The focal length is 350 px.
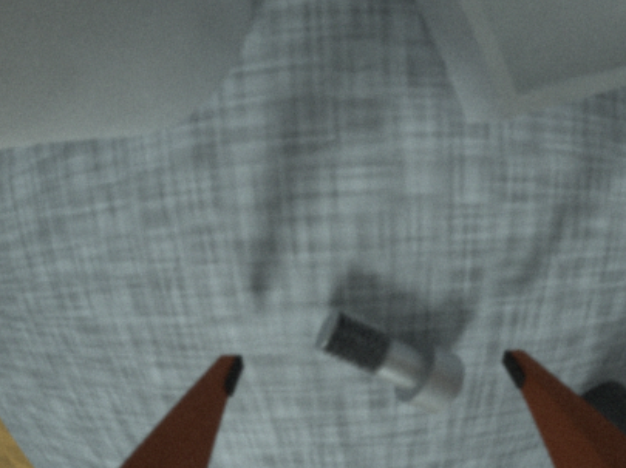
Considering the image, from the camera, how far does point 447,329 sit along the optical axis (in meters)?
0.12

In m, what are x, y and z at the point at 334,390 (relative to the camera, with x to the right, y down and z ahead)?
(0.008, 0.064, 0.134)

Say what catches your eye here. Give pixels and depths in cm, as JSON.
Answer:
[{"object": "bolt", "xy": [394, 362], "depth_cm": 10.7}]

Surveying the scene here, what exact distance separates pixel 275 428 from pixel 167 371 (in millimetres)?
56

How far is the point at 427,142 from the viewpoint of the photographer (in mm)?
107

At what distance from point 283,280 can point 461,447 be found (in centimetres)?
12.4

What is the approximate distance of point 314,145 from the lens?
11.0 centimetres

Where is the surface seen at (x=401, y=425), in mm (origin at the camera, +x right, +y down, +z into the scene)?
(39, 87, 138)

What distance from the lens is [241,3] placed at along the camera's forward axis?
8.9 cm

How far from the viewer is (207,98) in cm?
10.8

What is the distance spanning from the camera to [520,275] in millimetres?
116

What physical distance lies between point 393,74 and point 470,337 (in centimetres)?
10.2

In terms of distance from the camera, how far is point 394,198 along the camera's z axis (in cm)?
11.3

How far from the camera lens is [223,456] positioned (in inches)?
5.97

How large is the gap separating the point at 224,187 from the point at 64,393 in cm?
15.9
